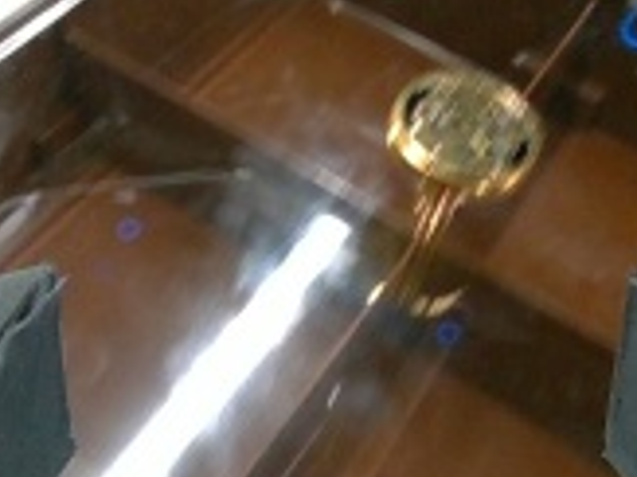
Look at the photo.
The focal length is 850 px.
What's the depth to the point at (154,326)?
Roughly 24.6 cm.
Compute the depth of the point at (5,236) in camera coordinates.
Roughly 25.7 cm.
how about the point at (41,162), is it farther than 40 cm from the camera
No.
How far away from the viewer does the point at (130,158) sit?
Roughly 27.9 cm.
